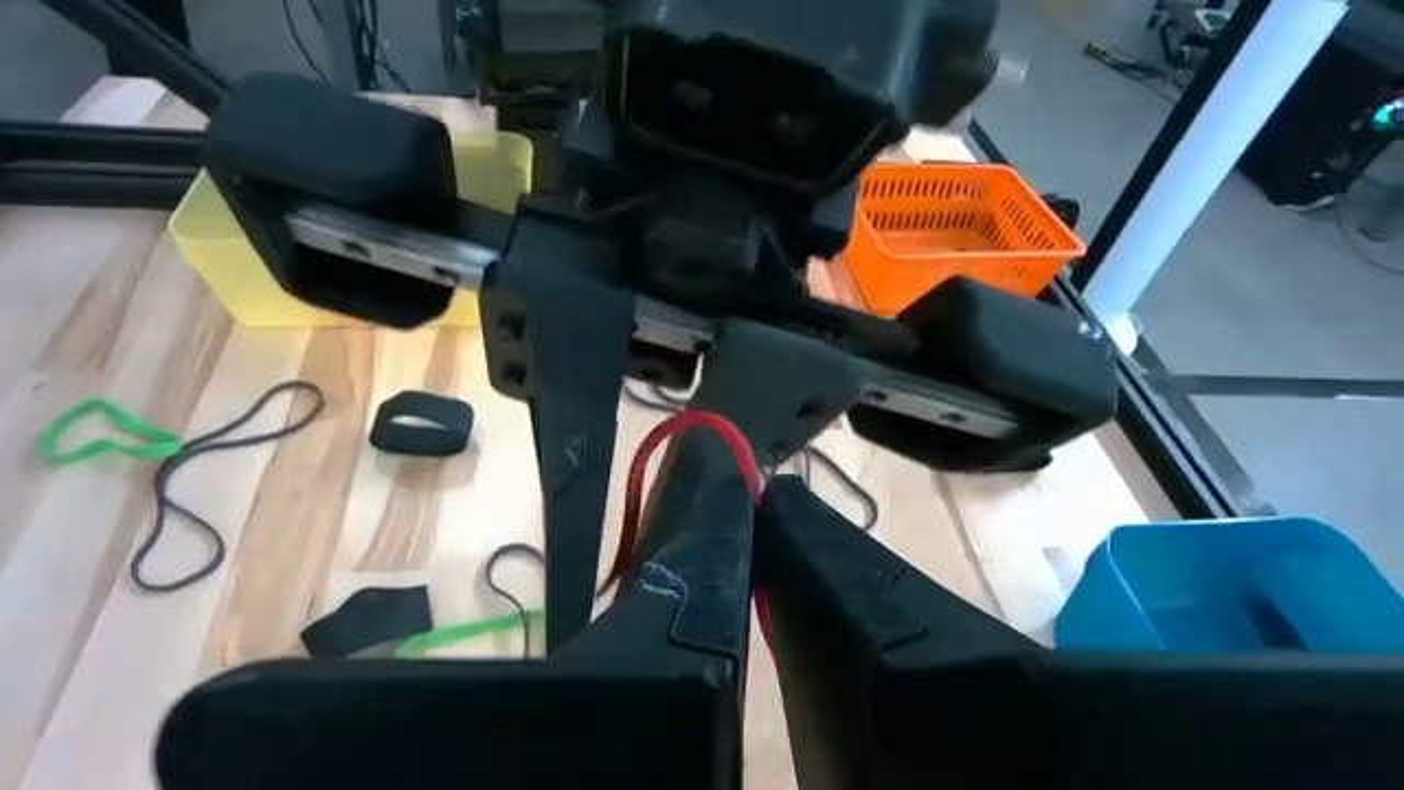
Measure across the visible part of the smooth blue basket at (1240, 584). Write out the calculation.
Real size ≈ 13.1 cm
Edges: (1078, 584), (1389, 584)
Size in pixels = 1389 − 1078 = 311 px
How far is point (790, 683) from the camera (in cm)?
8.8
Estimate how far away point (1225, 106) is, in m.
1.427
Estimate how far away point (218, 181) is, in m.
0.127
